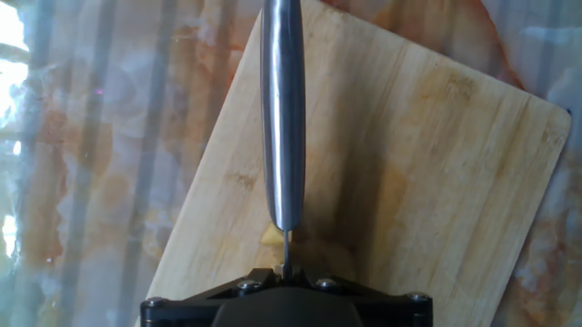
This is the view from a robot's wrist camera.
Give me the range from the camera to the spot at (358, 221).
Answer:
0.288 m
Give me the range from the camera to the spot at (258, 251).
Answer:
0.280 m
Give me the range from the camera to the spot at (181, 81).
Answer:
0.287 m
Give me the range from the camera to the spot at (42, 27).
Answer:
0.277 m
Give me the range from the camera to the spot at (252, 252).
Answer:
0.280 m
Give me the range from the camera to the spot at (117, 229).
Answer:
0.287 m
